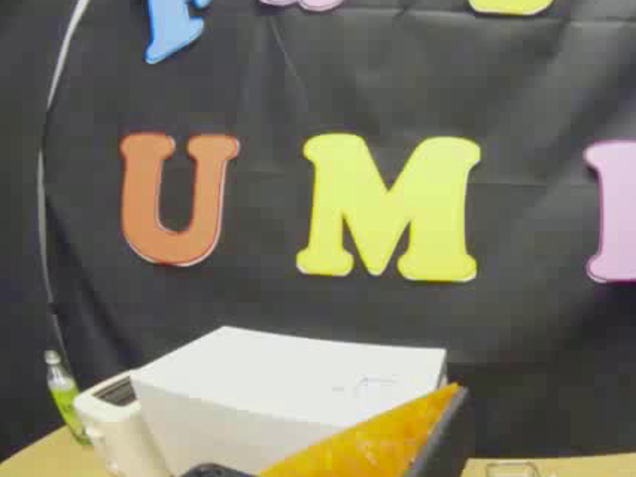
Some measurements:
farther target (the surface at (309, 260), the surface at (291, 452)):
the surface at (309, 260)
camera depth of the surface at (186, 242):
998 mm
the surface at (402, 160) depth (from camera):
872 mm
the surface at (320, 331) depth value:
925 mm
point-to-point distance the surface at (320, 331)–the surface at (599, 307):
532 mm
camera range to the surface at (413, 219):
865 mm
